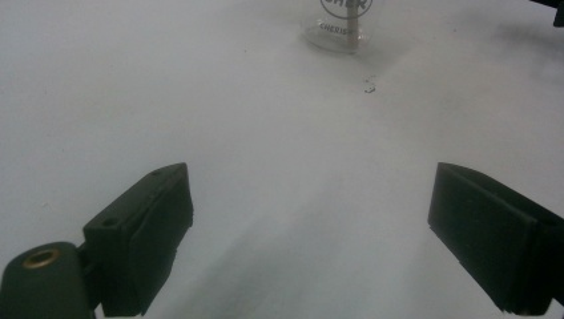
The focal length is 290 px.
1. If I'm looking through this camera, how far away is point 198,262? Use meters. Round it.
0.13
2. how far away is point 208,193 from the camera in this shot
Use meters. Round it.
0.16
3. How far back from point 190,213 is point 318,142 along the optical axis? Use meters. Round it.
0.10
